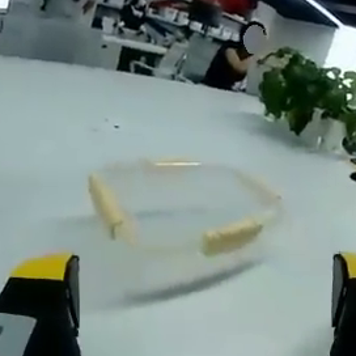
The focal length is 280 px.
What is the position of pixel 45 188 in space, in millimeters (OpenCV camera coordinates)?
(-158, 17, 304)

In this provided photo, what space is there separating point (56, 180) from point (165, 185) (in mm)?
149

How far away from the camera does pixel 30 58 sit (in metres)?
0.909

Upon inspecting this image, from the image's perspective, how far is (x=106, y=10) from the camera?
4863mm

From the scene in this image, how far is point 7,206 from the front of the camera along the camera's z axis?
254 millimetres

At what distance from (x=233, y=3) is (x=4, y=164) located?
6598mm

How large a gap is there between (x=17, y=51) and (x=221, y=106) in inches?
32.54

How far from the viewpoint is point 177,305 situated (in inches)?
8.63

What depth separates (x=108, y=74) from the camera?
38.15 inches

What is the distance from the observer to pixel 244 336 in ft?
0.655

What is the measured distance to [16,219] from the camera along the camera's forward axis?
24.5 centimetres

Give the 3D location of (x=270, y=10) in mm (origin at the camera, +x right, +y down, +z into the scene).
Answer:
(2225, -4130, 5674)

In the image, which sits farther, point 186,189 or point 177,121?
point 177,121

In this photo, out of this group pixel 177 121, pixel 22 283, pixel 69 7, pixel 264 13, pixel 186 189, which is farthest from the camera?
pixel 264 13

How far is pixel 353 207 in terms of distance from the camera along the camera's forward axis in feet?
1.554

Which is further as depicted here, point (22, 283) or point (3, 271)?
point (3, 271)

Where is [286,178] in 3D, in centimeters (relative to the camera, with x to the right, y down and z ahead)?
(21.4, 0.6, 52.6)

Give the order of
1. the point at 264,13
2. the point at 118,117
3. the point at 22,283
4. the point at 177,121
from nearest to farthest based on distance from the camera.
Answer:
the point at 22,283, the point at 118,117, the point at 177,121, the point at 264,13

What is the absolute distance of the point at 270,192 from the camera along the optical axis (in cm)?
29.9

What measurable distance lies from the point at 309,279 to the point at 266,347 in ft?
0.380

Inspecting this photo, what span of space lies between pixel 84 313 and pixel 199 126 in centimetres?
56.0

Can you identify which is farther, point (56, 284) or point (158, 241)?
point (158, 241)

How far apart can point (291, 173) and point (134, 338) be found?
1.575ft
